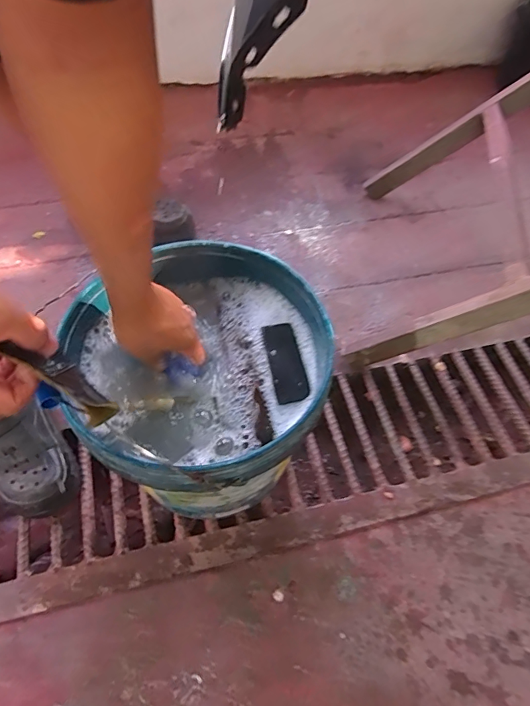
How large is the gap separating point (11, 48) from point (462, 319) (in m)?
0.65

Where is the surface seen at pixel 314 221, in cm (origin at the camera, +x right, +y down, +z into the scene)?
(12.1, -32.2, 108.3)

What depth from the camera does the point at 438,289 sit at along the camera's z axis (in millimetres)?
978

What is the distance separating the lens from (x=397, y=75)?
1.55 m

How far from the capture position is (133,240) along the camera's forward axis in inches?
15.62

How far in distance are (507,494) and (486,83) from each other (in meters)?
1.43

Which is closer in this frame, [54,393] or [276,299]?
[54,393]

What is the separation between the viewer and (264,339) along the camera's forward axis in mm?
573

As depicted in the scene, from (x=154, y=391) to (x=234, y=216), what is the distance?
662 millimetres

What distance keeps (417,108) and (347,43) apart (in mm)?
350

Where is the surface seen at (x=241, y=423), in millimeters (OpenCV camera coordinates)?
(-28, 85, 531)

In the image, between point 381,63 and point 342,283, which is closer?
point 342,283

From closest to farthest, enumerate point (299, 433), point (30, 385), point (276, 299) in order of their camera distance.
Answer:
point (30, 385) < point (299, 433) < point (276, 299)

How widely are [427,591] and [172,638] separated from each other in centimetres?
38.7

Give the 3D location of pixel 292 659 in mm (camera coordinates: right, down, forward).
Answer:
(39, 433, 624)

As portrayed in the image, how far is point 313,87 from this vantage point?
4.655ft

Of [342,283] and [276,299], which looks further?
[342,283]

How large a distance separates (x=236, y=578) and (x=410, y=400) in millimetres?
441

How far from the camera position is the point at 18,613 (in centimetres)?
62.3

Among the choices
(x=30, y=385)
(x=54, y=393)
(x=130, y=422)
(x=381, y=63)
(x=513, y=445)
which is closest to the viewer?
(x=30, y=385)

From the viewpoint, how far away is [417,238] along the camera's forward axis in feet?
3.55

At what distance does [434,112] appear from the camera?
1455 mm

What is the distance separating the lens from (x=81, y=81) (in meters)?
0.27
